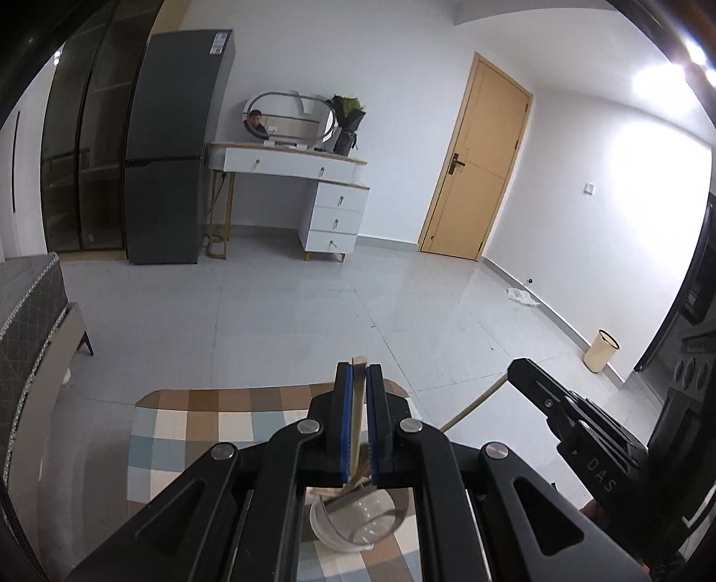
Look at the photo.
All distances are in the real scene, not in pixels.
distance from the spot at pixel (399, 207) to the spot at pixel (248, 155)? -> 142 cm
What distance separates the spot at pixel (309, 161) from the camera? -> 139 cm
Does the spot at pixel (461, 277) lie farther from the camera than the spot at pixel (248, 155)? -> Yep
Give me the direct distance from the spot at pixel (461, 277) to the spot at pixel (404, 433). -> 250 cm
What's the camera depth reading for the spot at pixel (393, 334)? -> 139 cm
What's the distance to the spot at pixel (321, 356) from the camera position? -> 113 cm
Length of the straight line joining the spot at pixel (393, 334) and the spot at pixel (321, 356)? -> 42 cm
What's farther from the viewpoint: the spot at pixel (399, 207) or the spot at pixel (404, 433)? -> The spot at pixel (399, 207)
